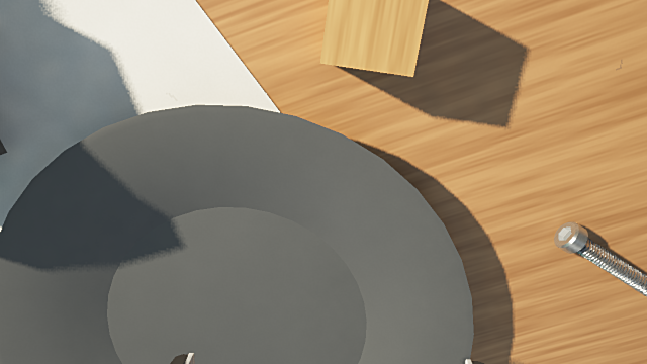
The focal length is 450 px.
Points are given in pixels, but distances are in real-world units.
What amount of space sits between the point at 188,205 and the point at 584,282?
0.177 meters

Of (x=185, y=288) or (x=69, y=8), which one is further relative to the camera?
(x=185, y=288)

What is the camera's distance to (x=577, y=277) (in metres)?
0.201

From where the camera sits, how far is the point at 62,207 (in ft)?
0.580

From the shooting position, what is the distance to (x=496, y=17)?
0.168 metres

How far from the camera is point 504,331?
0.689ft

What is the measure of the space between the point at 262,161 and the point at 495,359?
0.147 metres

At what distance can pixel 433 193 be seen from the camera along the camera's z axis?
189 millimetres

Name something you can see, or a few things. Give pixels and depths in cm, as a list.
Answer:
- plate (227, 250): 19.3 cm
- block (374, 34): 14.1 cm
- bolt (599, 255): 18.7 cm

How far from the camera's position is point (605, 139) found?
18.2 cm

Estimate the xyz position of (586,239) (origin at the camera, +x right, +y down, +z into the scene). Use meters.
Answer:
(0.107, 0.023, 0.183)

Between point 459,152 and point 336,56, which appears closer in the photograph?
point 336,56

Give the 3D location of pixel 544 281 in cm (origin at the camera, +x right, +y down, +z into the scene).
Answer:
(9.9, 4.5, 20.2)

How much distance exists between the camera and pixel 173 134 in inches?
6.56

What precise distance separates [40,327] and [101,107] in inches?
3.94

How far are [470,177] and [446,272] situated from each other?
0.040 meters

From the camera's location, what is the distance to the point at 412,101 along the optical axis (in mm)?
178

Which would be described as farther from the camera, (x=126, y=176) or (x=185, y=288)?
(x=185, y=288)
